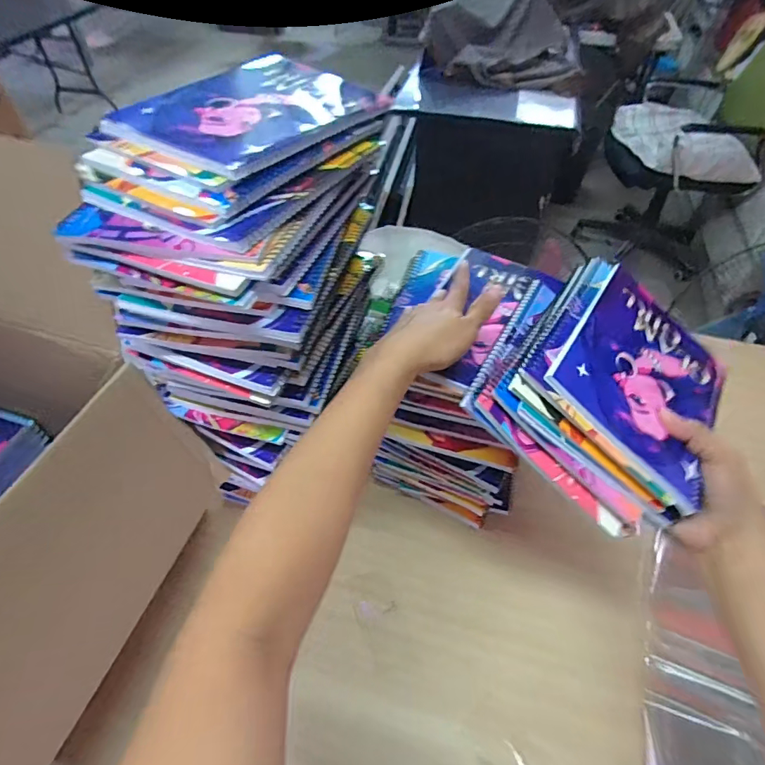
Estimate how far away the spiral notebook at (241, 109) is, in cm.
39.4
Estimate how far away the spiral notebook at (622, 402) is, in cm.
41.1
